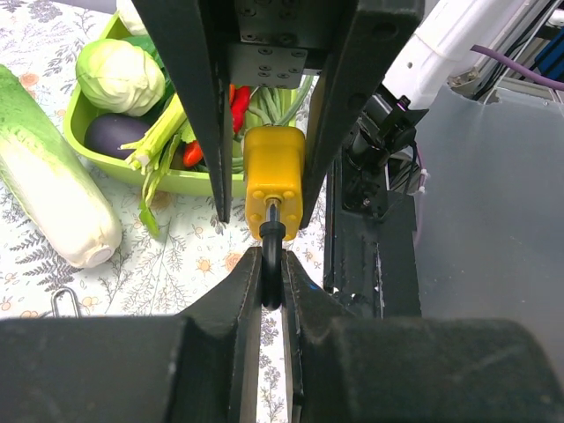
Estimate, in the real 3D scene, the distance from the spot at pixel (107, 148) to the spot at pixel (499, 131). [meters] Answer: 0.689 m
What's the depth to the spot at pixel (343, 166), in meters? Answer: 0.531 m
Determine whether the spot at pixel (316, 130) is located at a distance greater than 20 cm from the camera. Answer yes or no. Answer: No
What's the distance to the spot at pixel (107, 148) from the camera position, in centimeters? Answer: 40.5 cm
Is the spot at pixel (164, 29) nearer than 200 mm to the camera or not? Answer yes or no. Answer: Yes
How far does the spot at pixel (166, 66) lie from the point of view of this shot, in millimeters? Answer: 128 mm
